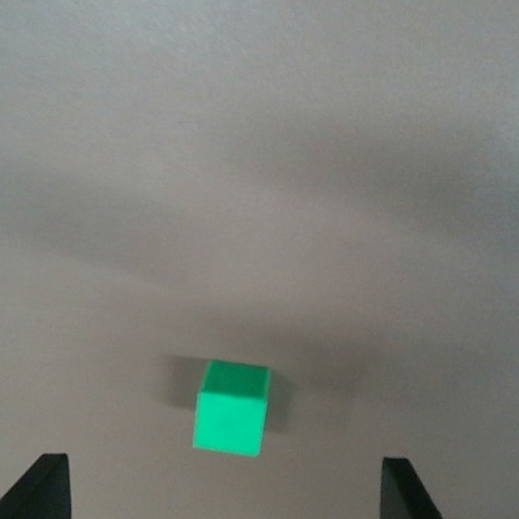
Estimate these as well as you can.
Question: Tell me whether the jaws would still fall short of the small green plastic cube seen at x=232, y=404 once pushed 22 cm along their axis. True or false?
Answer: False.

